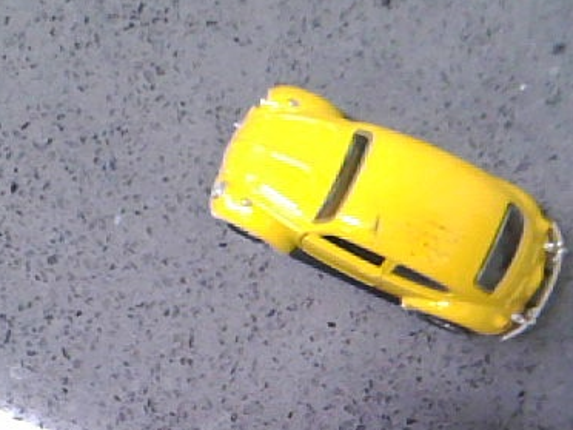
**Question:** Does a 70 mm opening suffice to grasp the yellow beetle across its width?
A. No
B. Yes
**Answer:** B

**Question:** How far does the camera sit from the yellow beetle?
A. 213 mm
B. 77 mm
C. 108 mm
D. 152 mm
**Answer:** A

